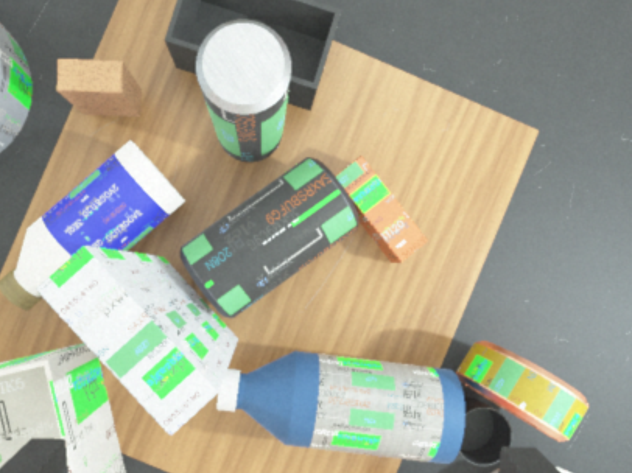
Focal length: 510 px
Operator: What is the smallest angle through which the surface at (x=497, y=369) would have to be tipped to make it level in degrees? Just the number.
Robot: 54
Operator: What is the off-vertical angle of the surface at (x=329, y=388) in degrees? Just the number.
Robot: 61
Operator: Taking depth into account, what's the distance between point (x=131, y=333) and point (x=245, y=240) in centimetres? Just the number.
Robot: 13.6
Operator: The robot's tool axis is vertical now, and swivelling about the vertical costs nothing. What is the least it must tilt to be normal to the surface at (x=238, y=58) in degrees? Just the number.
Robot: 0
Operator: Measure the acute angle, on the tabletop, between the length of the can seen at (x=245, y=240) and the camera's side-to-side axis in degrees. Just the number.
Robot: 36
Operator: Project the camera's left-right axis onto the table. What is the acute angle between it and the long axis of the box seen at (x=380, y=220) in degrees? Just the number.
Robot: 52
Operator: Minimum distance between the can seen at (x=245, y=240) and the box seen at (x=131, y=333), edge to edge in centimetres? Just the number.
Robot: 0.8
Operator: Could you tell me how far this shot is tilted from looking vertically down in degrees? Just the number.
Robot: 7
